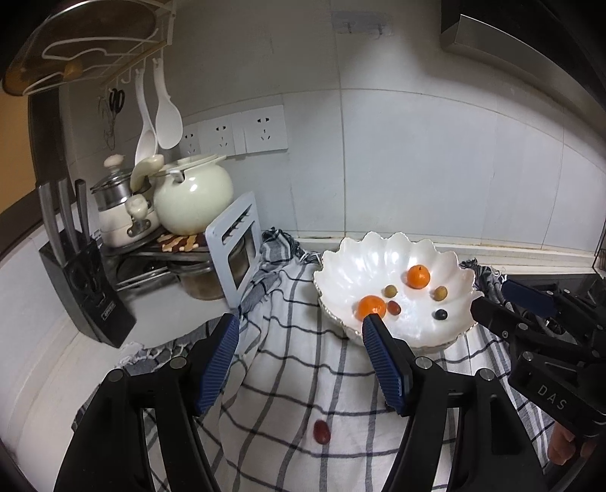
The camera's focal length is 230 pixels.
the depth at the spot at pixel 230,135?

about 16.3 in

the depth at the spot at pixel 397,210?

about 17.6 in

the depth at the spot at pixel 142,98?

about 11.2 in

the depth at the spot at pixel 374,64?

about 11.6 in

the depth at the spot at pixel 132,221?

about 14.6 in

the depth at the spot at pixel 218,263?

about 13.3 in

